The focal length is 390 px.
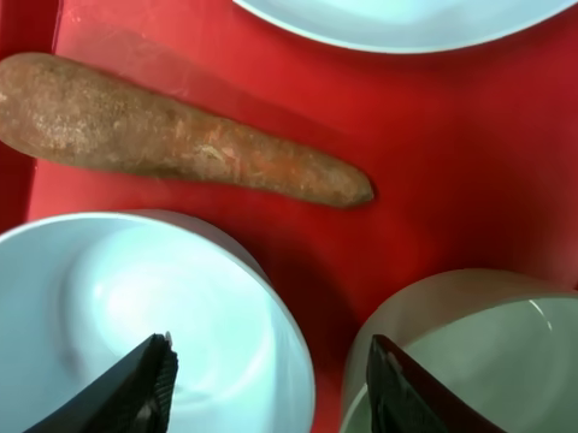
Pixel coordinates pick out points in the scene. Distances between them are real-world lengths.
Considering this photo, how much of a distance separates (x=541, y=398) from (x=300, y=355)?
12.5 centimetres

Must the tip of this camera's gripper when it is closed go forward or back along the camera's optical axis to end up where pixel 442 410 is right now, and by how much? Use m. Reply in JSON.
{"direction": "back", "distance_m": 0.034}

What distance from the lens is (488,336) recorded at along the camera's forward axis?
0.17 metres

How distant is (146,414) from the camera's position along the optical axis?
7.7 centimetres

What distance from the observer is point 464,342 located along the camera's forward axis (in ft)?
0.56

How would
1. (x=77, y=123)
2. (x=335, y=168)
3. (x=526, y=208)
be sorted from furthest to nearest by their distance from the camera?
1. (x=526, y=208)
2. (x=335, y=168)
3. (x=77, y=123)

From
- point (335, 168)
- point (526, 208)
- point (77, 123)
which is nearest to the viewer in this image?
point (77, 123)

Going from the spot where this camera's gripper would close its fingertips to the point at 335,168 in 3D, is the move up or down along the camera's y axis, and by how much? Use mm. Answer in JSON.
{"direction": "up", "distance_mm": 50}

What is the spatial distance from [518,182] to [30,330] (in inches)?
7.85

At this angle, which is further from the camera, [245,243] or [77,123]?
[245,243]

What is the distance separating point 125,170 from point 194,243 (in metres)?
0.04

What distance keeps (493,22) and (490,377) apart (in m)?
0.14

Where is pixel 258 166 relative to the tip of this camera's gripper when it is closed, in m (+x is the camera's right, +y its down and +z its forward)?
(-0.005, -0.051, 0.035)

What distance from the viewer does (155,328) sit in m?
0.17

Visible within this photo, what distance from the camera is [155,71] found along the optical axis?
139 mm

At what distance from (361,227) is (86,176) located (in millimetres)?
110

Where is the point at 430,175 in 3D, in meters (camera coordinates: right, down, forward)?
(0.054, -0.016, 0.152)

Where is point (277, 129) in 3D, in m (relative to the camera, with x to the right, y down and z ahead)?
(-0.004, -0.032, 0.146)

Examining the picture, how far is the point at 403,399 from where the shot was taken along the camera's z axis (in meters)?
0.07

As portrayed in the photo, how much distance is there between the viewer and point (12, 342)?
0.470 ft

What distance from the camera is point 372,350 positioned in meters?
0.09

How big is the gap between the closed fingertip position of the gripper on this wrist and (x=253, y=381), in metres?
0.08

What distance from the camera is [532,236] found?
0.16 meters

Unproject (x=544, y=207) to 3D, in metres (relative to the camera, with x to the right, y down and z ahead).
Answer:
(0.100, -0.004, 0.157)

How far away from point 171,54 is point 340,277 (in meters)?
0.11

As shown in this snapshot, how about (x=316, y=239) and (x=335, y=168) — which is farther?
(x=316, y=239)
